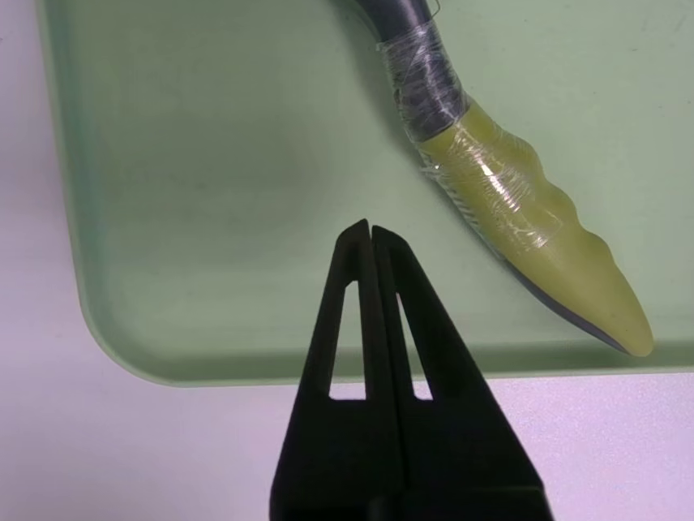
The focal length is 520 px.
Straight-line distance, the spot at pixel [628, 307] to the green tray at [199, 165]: 15.4cm.
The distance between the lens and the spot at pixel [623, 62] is 17.9cm.
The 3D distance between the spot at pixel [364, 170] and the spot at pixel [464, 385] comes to 11.1cm.
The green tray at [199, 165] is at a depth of 17.7cm.
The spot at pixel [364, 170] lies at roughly 18.2cm from the camera.
